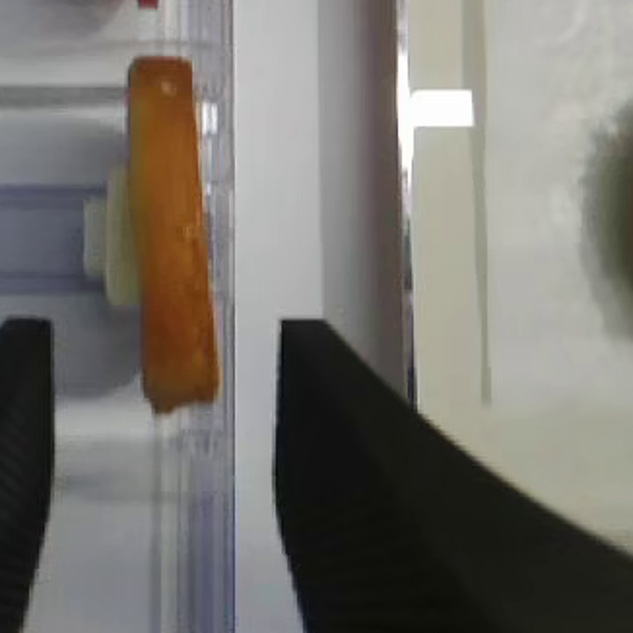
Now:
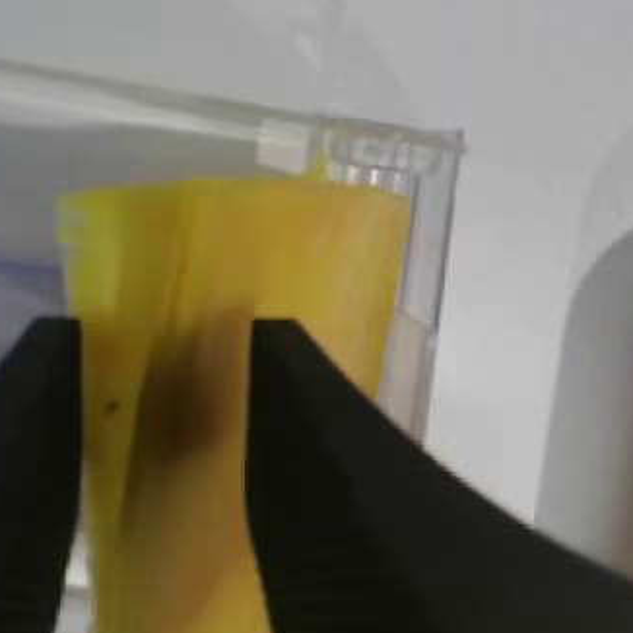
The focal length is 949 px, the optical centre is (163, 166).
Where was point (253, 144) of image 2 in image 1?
out of view
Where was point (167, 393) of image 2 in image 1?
out of view
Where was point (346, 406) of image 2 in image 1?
on the gripper
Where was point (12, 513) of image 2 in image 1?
on the gripper
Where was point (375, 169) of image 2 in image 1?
out of view
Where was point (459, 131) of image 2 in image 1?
out of view
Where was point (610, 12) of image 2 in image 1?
out of view
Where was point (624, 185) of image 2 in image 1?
out of view
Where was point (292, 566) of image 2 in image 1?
on the gripper
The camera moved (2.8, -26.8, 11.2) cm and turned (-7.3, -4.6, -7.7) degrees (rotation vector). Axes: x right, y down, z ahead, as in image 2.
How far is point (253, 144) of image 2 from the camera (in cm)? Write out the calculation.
Match in image 1: out of view, so can't triangulate
Estimated depth ≈ 19.7 cm
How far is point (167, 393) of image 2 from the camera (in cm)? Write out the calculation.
Match in image 1: out of view, so can't triangulate
Estimated depth ≈ 12.5 cm
